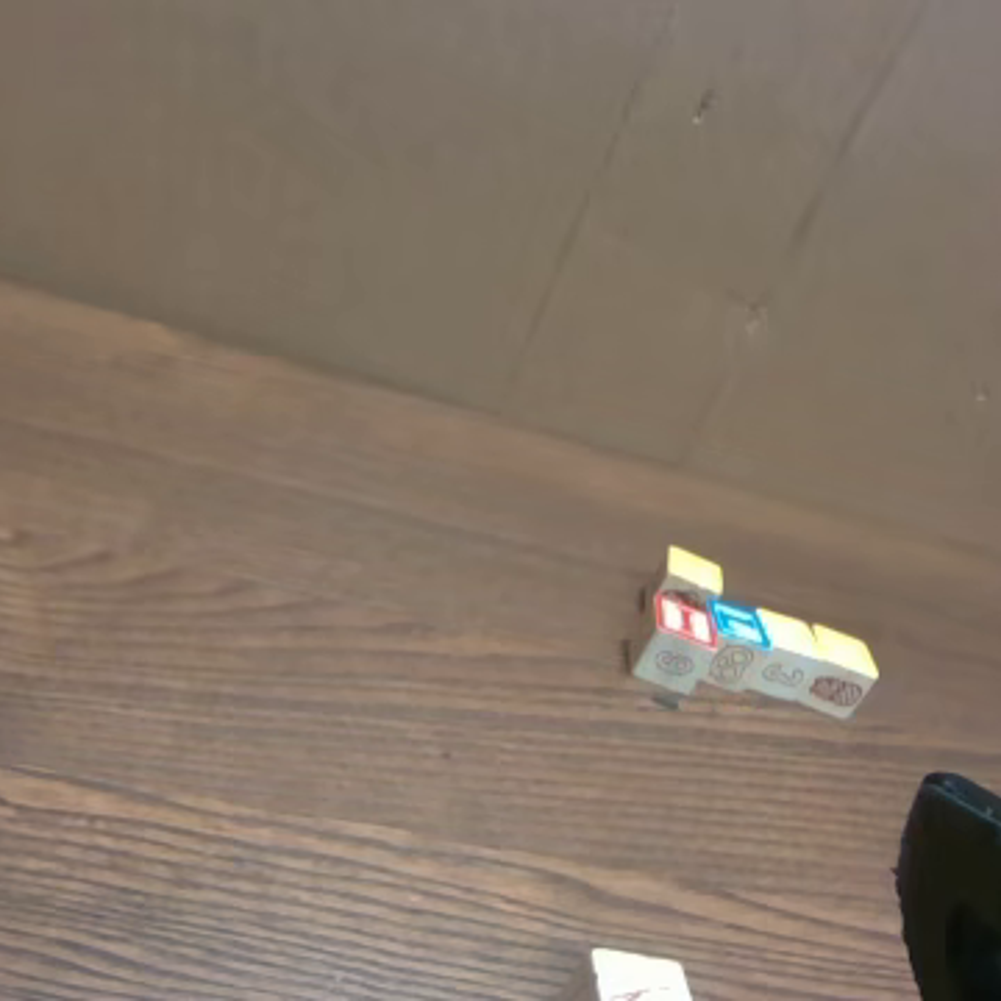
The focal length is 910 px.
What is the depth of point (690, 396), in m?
0.648
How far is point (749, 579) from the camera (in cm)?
55.3
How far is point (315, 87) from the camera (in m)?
0.531
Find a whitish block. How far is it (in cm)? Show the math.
Position in the image: (841, 682)
Edge pixels: (833, 716), (848, 636)
Apparent size = sqrt((848 - 833)^2 + (716 - 636)^2) = 81 px
Actual size: about 4.1 cm
Depth = focal length * actual size / apparent size = 910 * 4.1 / 81 = 46.1 cm
